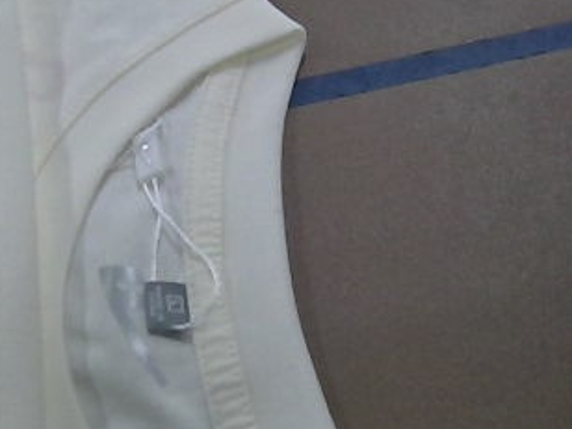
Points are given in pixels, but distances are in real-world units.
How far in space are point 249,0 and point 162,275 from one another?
3.77 inches

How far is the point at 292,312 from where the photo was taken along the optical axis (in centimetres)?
22.3

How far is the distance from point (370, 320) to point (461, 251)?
31mm

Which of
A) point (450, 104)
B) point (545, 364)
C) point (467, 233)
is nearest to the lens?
point (545, 364)

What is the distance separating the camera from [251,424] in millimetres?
208

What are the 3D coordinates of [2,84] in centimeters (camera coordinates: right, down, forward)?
(-8.8, -4.0, 27.5)

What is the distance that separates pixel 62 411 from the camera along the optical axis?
217mm

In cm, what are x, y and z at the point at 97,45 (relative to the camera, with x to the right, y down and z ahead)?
(-6.0, -5.3, 27.8)

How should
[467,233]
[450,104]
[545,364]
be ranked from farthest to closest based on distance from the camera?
[450,104]
[467,233]
[545,364]

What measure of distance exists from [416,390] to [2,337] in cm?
10.9

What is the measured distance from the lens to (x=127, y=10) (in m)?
0.28

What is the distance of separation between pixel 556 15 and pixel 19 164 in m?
0.17

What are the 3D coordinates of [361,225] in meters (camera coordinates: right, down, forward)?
(0.021, 0.003, 0.236)

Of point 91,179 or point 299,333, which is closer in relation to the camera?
point 299,333

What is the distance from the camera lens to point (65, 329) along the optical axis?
229 millimetres

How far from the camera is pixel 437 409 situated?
8.13 inches

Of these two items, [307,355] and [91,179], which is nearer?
[307,355]

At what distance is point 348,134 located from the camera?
0.827 ft

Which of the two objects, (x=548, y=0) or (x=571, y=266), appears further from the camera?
(x=548, y=0)

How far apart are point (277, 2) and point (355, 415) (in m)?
0.14

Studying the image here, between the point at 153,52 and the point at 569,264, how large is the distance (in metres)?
0.14

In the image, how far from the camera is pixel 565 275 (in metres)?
0.22

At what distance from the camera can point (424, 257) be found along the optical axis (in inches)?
8.98
